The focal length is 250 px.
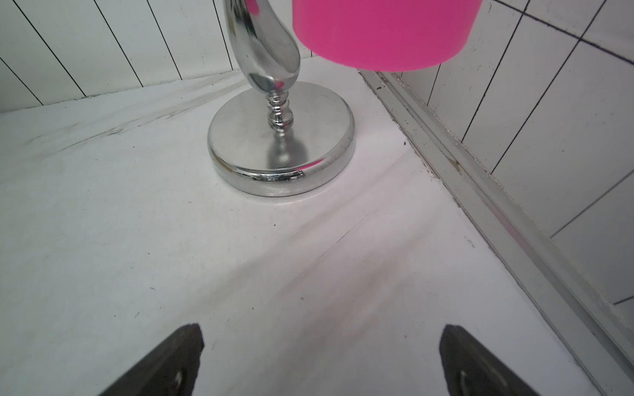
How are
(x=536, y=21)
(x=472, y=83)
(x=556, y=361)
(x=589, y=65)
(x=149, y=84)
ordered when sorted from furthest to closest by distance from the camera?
(x=149, y=84)
(x=472, y=83)
(x=536, y=21)
(x=589, y=65)
(x=556, y=361)

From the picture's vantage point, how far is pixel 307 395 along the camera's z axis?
0.139m

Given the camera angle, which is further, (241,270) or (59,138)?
(59,138)

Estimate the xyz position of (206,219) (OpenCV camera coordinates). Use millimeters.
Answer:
(-92, 16, 212)

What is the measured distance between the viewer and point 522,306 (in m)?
0.166

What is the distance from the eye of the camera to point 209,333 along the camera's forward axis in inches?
6.28

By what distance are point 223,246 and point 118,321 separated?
0.248 feet

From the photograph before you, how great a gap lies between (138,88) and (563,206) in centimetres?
51.1

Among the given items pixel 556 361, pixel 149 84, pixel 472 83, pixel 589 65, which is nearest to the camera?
pixel 556 361

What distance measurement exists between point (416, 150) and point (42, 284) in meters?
0.325

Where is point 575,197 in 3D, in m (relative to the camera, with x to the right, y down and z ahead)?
(0.216, 0.000, 0.206)

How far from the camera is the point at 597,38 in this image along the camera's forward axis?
0.174 metres

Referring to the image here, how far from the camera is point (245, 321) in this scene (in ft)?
0.535

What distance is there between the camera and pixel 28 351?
158mm

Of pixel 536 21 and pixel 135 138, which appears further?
pixel 135 138

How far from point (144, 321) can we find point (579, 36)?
0.360 metres

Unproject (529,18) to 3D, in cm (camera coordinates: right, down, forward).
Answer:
(18.4, -14.5, 21.3)

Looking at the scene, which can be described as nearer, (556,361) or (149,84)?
(556,361)

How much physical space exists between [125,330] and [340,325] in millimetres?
136

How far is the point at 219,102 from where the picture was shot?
31.9 centimetres

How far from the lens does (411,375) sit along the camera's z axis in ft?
0.467

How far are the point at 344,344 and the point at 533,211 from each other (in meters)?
0.212

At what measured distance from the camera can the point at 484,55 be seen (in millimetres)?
256
